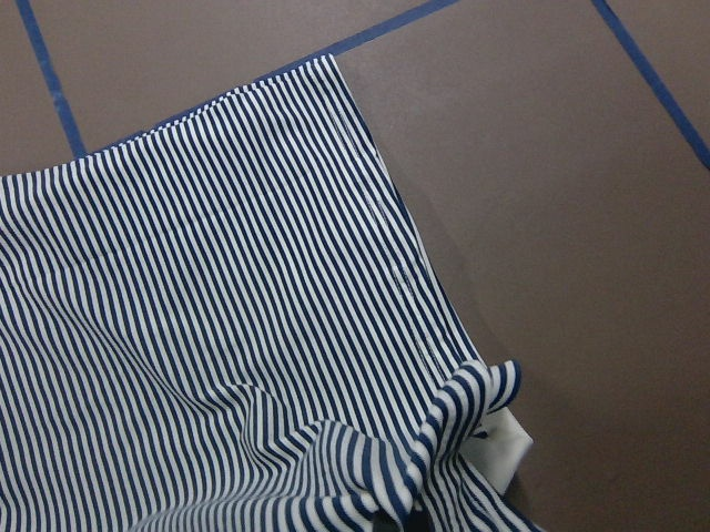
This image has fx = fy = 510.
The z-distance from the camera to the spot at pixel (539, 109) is 0.366 m.
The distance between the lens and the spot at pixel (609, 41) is 0.375 m.
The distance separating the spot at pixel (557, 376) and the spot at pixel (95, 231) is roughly 0.318 m.
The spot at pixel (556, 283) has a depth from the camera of 0.338 m.
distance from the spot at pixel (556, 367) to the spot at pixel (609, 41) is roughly 0.241 m
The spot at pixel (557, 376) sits 0.325 m from the camera.
